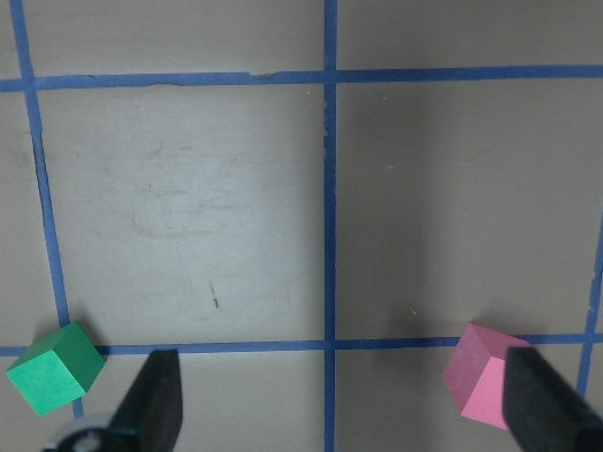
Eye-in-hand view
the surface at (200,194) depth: 451 millimeters
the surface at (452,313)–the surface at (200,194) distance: 246 millimeters
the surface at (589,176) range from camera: 450 millimeters
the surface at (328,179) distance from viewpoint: 448 millimeters
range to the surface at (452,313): 483 millimeters
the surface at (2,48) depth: 416 millimeters
